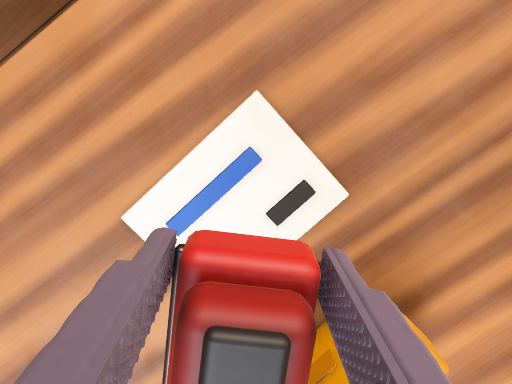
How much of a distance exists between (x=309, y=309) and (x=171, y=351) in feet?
0.212

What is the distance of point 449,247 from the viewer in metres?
0.381

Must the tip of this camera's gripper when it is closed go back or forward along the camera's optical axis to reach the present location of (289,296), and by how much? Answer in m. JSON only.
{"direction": "back", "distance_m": 0.046}

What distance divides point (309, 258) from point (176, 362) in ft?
0.215

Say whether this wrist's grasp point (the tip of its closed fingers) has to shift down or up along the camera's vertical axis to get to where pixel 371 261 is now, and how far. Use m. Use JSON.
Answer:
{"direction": "down", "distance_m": 0.029}

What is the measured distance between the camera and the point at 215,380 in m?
0.141

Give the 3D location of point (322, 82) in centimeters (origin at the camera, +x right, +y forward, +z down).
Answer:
(5.5, 34.7, -9.0)

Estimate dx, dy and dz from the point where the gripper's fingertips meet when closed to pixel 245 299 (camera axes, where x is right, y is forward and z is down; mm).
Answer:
(0, -53, 5)

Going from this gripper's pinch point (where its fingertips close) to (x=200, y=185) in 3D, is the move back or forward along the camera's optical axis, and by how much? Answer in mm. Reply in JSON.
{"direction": "forward", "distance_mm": 154}

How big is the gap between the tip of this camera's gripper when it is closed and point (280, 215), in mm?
161

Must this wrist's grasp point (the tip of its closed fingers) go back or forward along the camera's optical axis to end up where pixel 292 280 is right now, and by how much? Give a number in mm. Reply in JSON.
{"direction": "back", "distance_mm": 36}

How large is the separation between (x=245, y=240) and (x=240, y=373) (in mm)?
59

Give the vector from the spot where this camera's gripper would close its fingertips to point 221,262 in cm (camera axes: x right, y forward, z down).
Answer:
(-1.0, -3.7, -0.6)

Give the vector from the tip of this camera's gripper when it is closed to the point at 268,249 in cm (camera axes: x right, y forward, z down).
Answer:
(0.9, -2.8, -1.0)

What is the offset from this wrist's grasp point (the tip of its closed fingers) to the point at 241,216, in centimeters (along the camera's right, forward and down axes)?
(-0.9, 16.1, -1.3)

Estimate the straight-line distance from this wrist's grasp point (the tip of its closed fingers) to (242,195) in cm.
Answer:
16.0

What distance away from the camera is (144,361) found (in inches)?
15.64

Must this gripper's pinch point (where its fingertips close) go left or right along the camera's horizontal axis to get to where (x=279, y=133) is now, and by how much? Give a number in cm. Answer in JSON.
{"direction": "right", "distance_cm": 2.4}

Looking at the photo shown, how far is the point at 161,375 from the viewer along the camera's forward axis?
0.401m

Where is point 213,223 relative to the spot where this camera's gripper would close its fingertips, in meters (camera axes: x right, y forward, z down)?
(-0.033, 0.162, -0.006)
